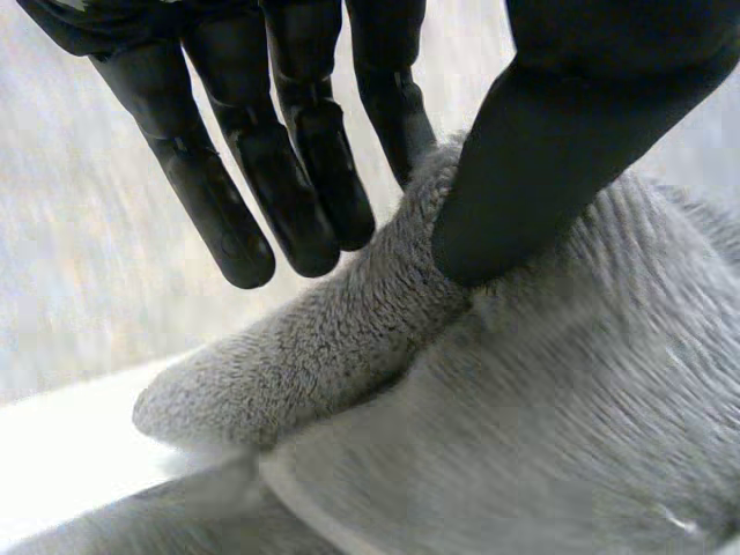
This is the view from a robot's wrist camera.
What's the distance between the surface at 41,411 and the surface at 505,50? [meters] Round it.
=> ~0.80 metres
Distance of the surface at 43,215 from the lens? [meters] Round it.
=> About 0.52 metres from the camera.
Who's farther from the camera here, the surface at 88,195 or the surface at 505,50?
=> I think the surface at 505,50.
From this vantage point, how far off is the surface at 52,75? [meters] Round it.
=> I'd say 0.50 metres.
Along the viewing direction, how far away is the surface at 45,119? [meters] Round it.
=> It's roughly 0.51 metres from the lens.
